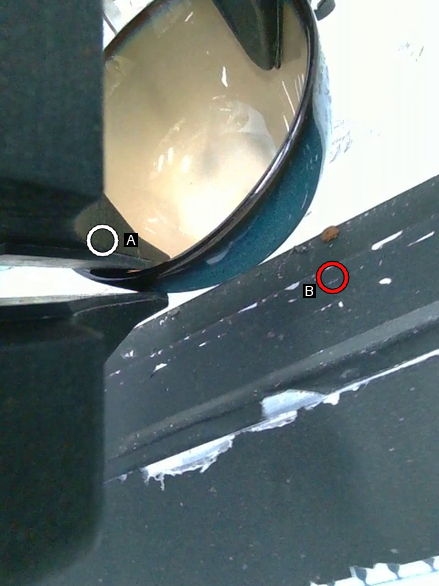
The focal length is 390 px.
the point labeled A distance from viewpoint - 8.3 centimeters.
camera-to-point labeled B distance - 18.7 centimeters.
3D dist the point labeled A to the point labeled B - 13.1 centimeters.
